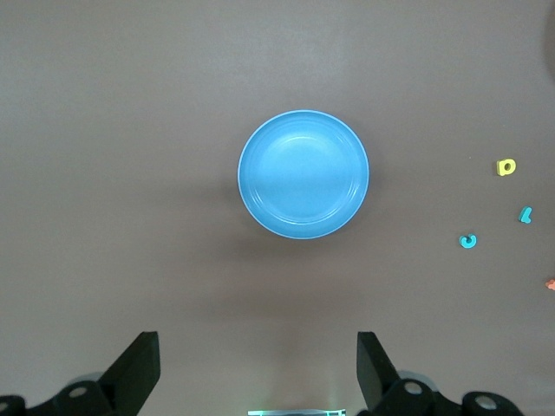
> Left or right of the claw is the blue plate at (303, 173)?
right
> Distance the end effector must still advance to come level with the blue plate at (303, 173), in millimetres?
367
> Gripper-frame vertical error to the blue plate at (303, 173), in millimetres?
up: 89
